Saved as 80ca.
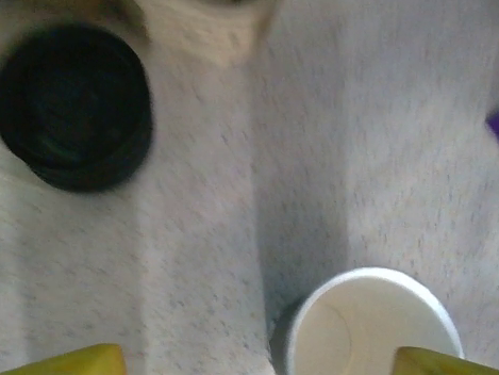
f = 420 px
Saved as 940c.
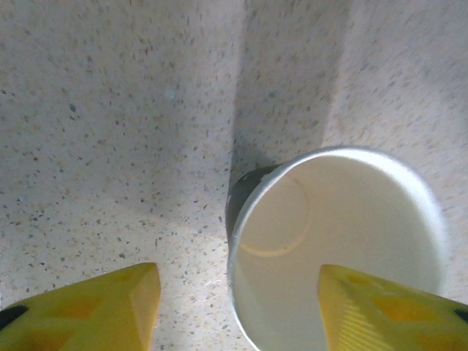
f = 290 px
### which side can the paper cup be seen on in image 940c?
Right.

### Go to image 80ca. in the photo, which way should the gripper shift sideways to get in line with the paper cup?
Right.

